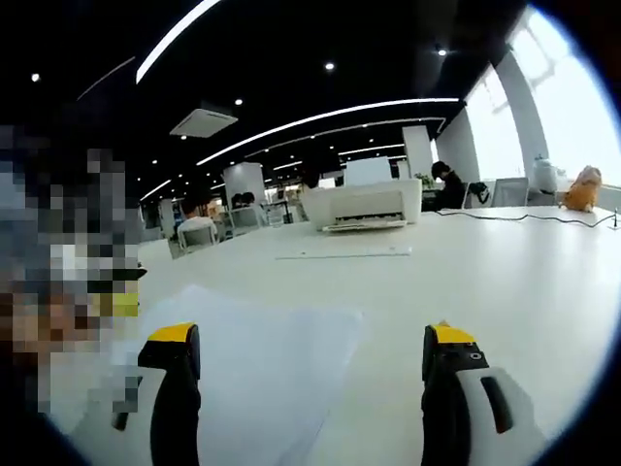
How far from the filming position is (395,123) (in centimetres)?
455.3

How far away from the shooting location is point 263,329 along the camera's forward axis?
0.197 metres

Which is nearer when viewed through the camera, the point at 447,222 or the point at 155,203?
the point at 447,222

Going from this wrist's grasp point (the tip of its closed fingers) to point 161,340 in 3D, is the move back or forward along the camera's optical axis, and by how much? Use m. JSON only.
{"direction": "back", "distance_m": 0.060}

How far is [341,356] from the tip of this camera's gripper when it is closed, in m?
0.047

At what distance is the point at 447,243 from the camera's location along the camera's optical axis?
14.52 inches

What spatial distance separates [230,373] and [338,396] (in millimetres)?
89

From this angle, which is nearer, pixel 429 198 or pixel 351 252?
pixel 351 252

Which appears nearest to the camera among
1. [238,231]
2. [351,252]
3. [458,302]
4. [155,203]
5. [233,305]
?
[458,302]

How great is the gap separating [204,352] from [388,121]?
5514 mm

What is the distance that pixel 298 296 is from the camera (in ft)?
0.872

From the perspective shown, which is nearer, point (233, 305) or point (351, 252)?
point (233, 305)

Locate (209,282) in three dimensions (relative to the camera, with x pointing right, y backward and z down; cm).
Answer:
(-20.4, -36.4, 9.2)

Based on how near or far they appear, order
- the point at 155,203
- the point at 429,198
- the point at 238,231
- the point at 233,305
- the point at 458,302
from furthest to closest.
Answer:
1. the point at 155,203
2. the point at 238,231
3. the point at 429,198
4. the point at 233,305
5. the point at 458,302

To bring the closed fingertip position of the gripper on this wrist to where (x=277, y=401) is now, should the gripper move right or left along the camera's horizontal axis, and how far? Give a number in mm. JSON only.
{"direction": "left", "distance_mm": 34}

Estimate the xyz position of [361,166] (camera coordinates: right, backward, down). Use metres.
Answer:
(0.238, -0.916, -0.330)

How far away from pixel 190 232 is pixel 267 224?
1.320 m

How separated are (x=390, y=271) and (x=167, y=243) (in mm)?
2157

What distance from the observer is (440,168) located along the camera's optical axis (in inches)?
80.52

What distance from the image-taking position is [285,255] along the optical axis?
48.5 centimetres

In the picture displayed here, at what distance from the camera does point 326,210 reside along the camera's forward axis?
0.723m

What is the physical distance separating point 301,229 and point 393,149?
544.0cm

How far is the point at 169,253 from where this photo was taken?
1.747m

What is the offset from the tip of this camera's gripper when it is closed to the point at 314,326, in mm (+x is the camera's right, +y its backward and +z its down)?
(-8, -64, 36)

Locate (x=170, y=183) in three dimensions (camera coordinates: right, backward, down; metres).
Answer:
(-3.910, -4.555, -1.462)

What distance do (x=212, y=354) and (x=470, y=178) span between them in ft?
16.855

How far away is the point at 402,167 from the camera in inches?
207.29
